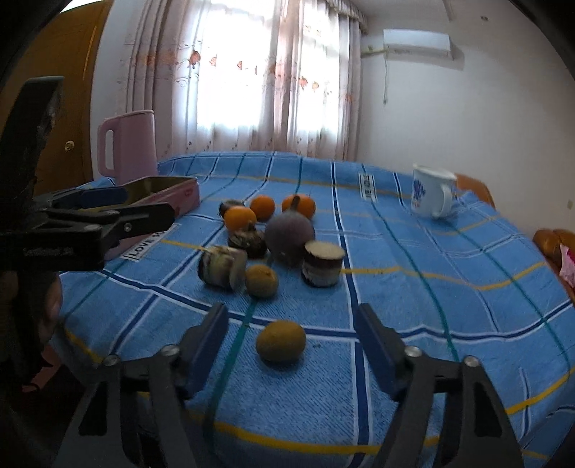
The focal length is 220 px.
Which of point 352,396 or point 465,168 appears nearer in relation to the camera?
point 352,396

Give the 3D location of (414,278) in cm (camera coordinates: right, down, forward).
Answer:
(11.8, 2.9, 18.4)

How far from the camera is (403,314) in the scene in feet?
0.486

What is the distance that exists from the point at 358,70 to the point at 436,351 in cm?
277.4

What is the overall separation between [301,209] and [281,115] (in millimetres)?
1516

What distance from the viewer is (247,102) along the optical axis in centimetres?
124.4

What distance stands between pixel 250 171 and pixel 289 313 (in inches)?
17.18

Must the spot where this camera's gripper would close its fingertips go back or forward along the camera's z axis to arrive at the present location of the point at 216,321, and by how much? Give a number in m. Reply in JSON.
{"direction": "back", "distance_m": 0.041}

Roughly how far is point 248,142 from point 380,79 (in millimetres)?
1911

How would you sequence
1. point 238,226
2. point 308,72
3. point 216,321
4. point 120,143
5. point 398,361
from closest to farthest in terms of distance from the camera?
point 398,361, point 216,321, point 238,226, point 120,143, point 308,72

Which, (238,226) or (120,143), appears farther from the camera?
(120,143)

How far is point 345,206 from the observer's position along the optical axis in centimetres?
37.2

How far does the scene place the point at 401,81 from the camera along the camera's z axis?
173.9cm

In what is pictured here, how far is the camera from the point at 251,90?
121.5cm

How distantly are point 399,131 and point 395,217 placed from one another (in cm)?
237.6

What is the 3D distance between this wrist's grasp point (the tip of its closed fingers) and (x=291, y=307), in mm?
33

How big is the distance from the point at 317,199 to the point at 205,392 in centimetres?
35.7

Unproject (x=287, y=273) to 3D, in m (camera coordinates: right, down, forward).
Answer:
(-0.002, 0.023, 0.197)

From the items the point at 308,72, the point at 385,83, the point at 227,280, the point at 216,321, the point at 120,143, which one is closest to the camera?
the point at 216,321

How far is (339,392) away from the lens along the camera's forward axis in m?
0.101

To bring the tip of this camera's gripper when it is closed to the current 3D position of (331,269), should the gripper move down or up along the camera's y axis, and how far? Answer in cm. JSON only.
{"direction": "up", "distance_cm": 2.0}

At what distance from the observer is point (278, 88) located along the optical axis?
4.276ft

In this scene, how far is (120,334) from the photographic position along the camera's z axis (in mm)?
112

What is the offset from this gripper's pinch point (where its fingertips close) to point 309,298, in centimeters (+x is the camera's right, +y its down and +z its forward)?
(1.4, 0.3, 4.0)

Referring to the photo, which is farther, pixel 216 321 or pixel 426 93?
pixel 426 93

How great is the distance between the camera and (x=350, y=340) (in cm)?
13.5

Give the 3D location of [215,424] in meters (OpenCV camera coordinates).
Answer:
(-0.037, 0.087, 0.079)
